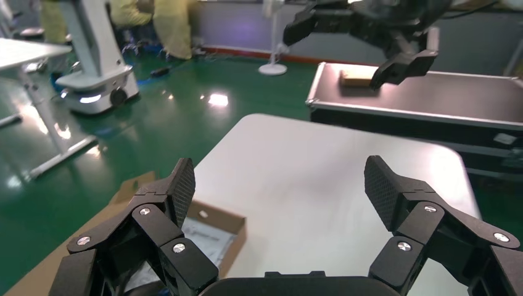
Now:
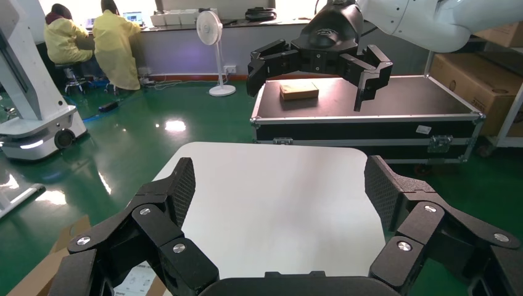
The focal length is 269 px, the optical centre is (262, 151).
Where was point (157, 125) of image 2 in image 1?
[202, 97]
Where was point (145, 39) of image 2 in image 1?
[203, 8]
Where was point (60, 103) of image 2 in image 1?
[118, 62]
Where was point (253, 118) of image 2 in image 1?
[309, 100]
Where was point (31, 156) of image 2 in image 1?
[88, 110]
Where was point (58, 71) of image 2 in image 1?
[118, 33]
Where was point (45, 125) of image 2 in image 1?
[103, 82]
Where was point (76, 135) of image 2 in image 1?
[128, 95]
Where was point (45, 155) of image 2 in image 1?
[100, 111]
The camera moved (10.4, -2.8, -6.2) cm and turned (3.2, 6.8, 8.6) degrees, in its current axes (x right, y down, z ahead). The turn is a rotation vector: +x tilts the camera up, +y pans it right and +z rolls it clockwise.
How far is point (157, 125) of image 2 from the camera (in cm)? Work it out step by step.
Same point in image 1: (202, 97)
Lens distortion: small
Corrected for the turn = (202, 97) rotated by (-3.2, -6.8, -8.6) degrees = (162, 123)
Shift in x = 162 - 157 = 5 px, too small to triangulate
Depth by eye ≈ 286.6 cm
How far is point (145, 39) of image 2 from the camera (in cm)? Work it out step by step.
Same point in image 1: (203, 8)
Lens distortion: small
Corrected for the turn = (203, 8) rotated by (-3.2, -6.8, -8.6) degrees = (151, 35)
Shift in x = 151 - 145 = 6 px, too small to triangulate
Depth by eye ≈ 371.2 cm
